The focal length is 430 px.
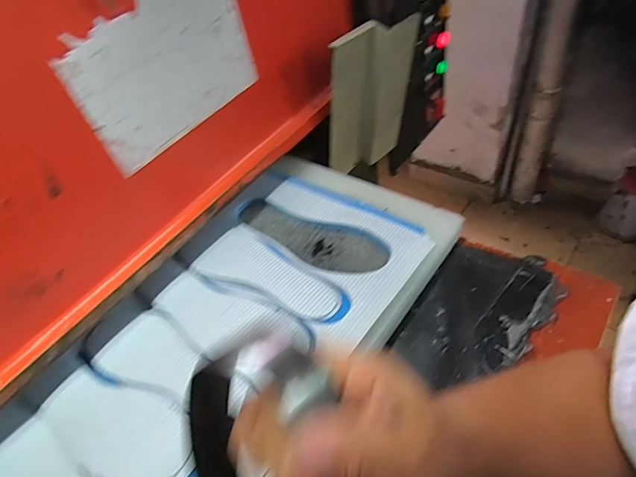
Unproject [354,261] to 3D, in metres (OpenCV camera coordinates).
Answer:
(0.054, 0.033, 0.625)

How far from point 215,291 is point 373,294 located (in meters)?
0.221

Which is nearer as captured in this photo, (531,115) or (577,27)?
(577,27)

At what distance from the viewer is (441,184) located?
7.095 ft

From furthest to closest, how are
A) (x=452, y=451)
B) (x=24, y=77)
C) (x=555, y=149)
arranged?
(x=555, y=149)
(x=24, y=77)
(x=452, y=451)

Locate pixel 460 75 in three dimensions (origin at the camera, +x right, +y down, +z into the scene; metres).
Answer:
(0.551, -0.630, 1.651)

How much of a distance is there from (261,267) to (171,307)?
13.6cm

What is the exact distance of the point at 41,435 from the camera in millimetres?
498

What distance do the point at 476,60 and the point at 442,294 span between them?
126.7 centimetres

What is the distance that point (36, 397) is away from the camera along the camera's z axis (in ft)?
1.745

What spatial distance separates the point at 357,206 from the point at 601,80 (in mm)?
1207

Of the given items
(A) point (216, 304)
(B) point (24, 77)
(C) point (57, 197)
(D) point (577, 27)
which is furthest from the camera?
(D) point (577, 27)

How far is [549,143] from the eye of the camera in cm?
182.6

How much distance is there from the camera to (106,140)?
1.594 feet

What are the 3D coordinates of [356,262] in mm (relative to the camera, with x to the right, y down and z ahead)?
(57, 35, 623)

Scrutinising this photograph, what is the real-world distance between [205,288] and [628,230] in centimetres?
190.9

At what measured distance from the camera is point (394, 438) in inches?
7.37

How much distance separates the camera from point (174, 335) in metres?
0.561

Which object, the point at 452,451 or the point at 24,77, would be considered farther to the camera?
the point at 24,77

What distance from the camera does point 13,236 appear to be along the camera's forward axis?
17.50 inches

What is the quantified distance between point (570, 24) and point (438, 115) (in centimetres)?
72.3

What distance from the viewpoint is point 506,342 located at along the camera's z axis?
522 mm
